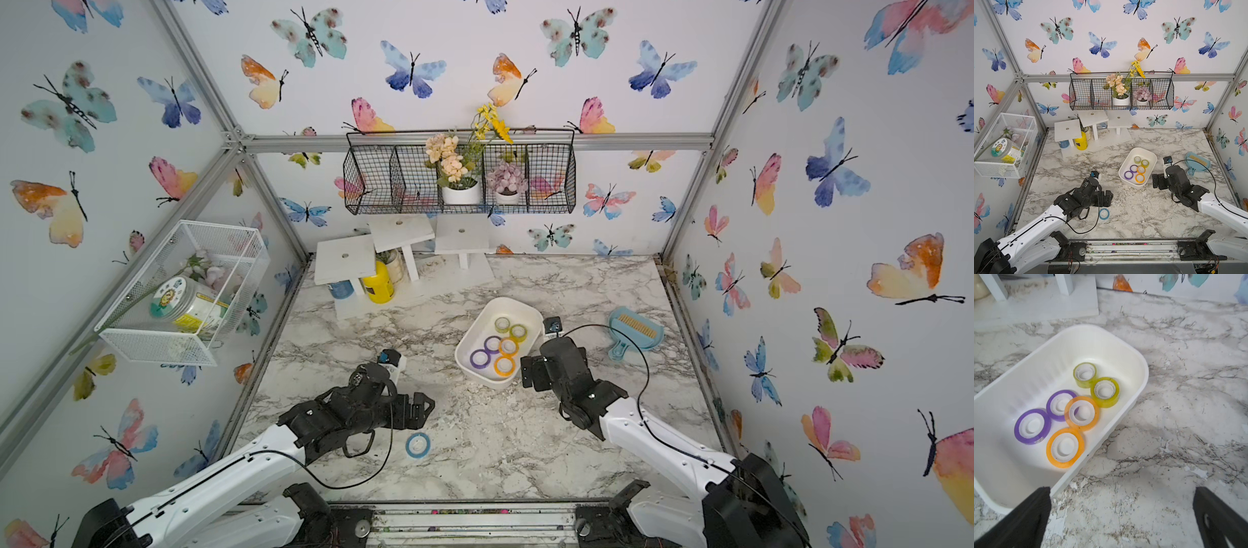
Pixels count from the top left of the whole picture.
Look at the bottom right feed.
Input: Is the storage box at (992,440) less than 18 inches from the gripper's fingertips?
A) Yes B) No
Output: A
